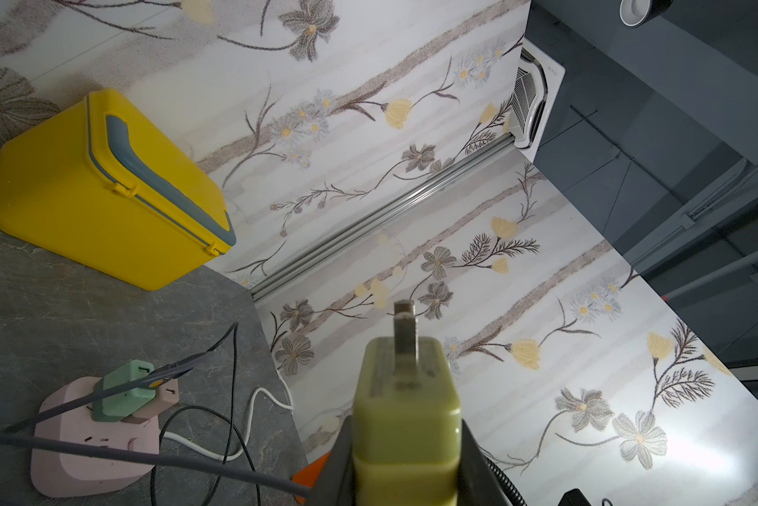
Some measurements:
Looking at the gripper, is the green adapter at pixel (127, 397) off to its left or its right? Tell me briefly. Left, as far as I can tell.
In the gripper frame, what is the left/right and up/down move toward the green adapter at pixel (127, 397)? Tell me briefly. It's 27.1 cm to the left and 15.4 cm down.
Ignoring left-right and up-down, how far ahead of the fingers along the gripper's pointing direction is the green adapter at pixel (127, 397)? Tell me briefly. The green adapter at pixel (127, 397): 14.4 cm.
